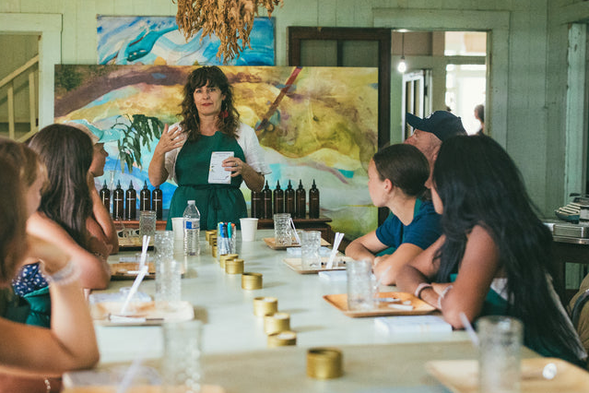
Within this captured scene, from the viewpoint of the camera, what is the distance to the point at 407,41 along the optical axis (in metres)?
10.1

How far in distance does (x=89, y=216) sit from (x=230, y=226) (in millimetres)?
641

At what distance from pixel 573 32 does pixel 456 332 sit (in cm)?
490

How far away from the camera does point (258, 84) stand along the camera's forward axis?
20.2 feet

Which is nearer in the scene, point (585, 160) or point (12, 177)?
point (12, 177)

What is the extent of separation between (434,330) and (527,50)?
5004 mm

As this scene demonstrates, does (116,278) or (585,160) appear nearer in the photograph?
(116,278)

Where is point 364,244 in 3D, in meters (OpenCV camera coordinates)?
(0.34, 0.23, 3.77)

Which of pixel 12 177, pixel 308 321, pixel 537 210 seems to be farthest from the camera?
pixel 537 210

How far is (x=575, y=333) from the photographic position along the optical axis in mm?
2295

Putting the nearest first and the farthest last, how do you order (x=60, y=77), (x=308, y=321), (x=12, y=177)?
(x=12, y=177)
(x=308, y=321)
(x=60, y=77)

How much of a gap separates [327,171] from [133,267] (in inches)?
133

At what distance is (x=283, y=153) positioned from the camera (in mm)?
6199

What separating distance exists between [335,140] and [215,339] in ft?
14.3

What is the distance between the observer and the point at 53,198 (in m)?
2.78

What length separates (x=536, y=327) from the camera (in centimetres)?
225

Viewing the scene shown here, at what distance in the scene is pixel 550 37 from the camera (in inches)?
259

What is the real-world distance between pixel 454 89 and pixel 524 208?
30.5ft

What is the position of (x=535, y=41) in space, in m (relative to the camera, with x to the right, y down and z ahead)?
(2.01, -1.30, 6.60)

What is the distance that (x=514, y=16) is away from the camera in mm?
6565

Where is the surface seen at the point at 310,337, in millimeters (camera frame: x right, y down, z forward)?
(40, 375, 2076)

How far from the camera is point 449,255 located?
2.63 metres

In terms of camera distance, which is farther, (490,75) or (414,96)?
(414,96)
